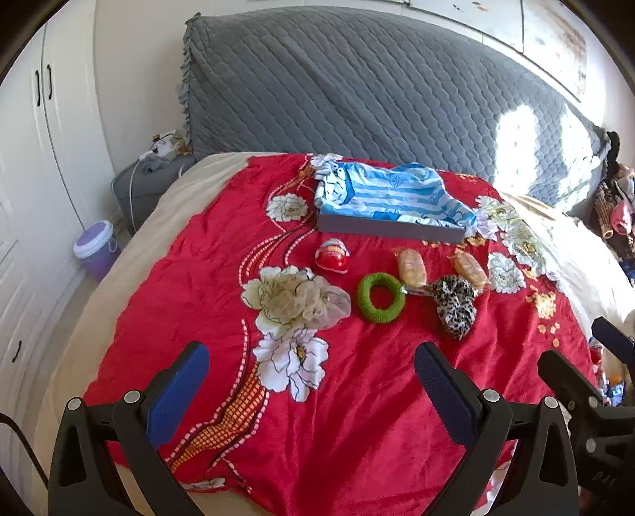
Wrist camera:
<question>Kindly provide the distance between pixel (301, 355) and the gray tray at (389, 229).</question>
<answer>That's roughly 11.5 inches.</answer>
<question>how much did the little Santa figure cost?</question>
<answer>Can't tell the Santa figure's price from a photo.</answer>
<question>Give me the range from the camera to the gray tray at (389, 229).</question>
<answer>Around 17.9 inches.</answer>
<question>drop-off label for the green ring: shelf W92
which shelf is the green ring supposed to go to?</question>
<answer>Shelf W92</answer>
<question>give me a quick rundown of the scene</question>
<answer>A bed with a red floral cover has small items laid out on it, including hair accessories, a Santa figure, bread-like toys and a box with a blue and white striped cloth. There's a grey quilted headboard behind, white cabinets on the left, and two dark grippers reaching in from the bottom.</answer>
